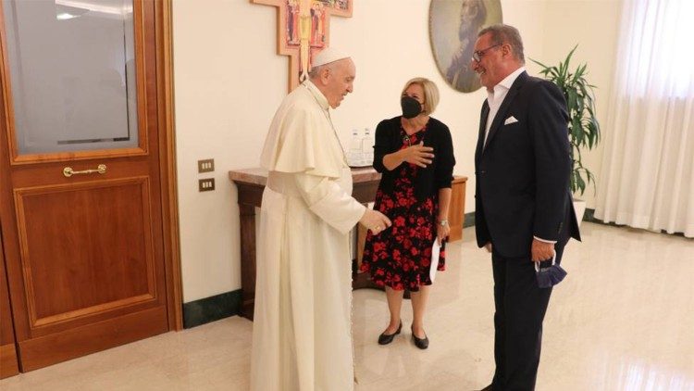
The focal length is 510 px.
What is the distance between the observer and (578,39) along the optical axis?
5.80m

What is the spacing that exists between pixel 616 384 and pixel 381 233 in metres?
1.35

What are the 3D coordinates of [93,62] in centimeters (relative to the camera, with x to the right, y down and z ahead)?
(-124, -65, 251)

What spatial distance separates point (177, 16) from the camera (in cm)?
271

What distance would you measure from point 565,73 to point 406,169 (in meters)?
3.25

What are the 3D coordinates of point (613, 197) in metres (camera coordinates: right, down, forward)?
(2.92, 0.03, 5.63)

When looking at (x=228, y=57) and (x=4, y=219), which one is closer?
(x=4, y=219)

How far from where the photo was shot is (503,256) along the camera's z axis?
1.99 metres

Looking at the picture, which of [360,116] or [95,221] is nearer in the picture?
[95,221]

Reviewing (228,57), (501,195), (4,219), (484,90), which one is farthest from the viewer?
(484,90)

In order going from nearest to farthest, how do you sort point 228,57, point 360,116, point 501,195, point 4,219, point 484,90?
1. point 501,195
2. point 4,219
3. point 228,57
4. point 360,116
5. point 484,90

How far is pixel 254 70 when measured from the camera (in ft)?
10.2

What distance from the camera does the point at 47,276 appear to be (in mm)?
2506

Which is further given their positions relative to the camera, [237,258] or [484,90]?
[484,90]

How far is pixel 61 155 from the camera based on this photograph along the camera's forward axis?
2438 mm

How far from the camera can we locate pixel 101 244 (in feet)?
8.68

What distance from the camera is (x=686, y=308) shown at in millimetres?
3434

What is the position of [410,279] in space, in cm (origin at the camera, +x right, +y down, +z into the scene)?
(33, 44, 269)

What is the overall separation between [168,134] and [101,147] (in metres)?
0.34

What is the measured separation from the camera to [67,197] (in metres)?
2.50

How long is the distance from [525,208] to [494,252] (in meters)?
0.27

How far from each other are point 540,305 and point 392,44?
276cm

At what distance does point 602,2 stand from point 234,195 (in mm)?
4721
